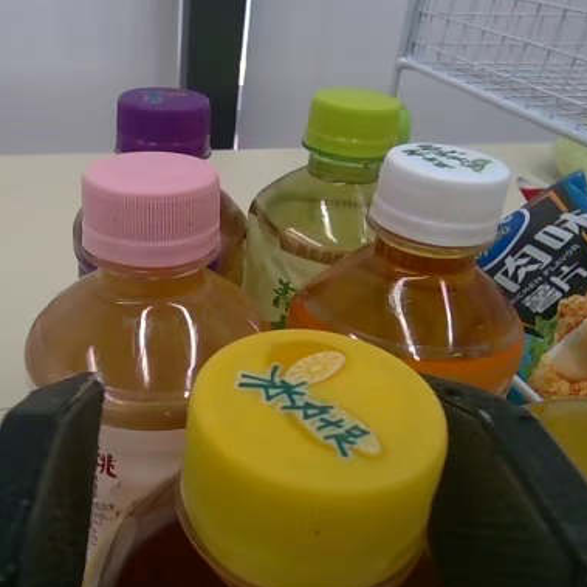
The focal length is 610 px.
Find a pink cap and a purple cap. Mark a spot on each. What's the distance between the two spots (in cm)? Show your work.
Pink cap: at (151, 202), depth ~ 12.1 cm
Purple cap: at (160, 120), depth ~ 18.0 cm
Gap across the image ~ 3.7 cm
Depth gap = 18.0 - 12.1 = 5.9 cm
Total distance = sqrt(gap across the image**2 + depth gap**2) = sqrt(3.7**2 + 5.9**2) = 7.0 cm
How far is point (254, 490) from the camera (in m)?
0.068
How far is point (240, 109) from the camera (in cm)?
78.4
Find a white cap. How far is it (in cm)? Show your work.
Pixel: (439, 197)
Edges: (379, 180), (502, 209)
Size in the image = sqrt((502 - 379)**2 + (209 - 180)**2) = 126 px
Actual size ~ 2.8 cm
Distance from the camera = focal length * actual size / size in the image = 610 * 2.8 / 126 = 13.6 cm
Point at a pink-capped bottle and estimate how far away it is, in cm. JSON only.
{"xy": [143, 321], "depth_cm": 13.6}
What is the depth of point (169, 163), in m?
0.136
